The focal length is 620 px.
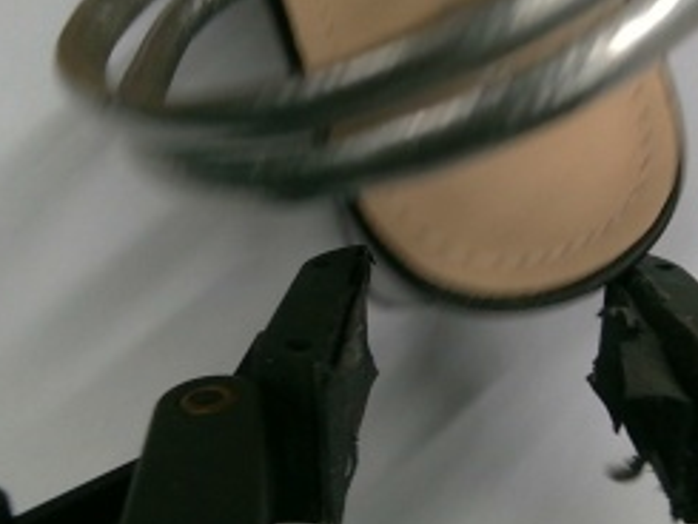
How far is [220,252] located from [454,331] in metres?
0.053

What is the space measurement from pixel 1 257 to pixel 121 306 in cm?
2.6

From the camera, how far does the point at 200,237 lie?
13.8 cm

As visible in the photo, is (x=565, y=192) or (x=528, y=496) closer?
(x=565, y=192)

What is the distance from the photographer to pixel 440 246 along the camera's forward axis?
0.296 ft

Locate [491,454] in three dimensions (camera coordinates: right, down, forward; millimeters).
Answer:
(31, 42, 131)

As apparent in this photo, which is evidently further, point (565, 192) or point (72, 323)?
point (72, 323)

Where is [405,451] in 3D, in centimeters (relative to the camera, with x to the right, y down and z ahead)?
(1.2, 4.1, 13.2)

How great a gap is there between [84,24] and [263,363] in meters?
0.102

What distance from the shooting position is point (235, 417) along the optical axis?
69 mm

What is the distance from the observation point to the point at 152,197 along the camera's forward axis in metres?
0.139

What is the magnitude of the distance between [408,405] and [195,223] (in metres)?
0.060

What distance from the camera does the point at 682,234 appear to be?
0.134 metres

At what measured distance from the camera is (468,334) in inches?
5.27

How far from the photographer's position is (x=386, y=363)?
0.134 m

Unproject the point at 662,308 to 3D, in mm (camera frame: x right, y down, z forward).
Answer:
(43, 6, 79)

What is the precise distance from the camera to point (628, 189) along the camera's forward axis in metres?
0.086

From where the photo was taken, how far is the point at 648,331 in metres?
0.083

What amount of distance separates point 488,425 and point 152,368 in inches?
2.84

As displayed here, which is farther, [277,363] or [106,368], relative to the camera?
[106,368]

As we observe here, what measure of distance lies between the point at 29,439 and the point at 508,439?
0.325ft
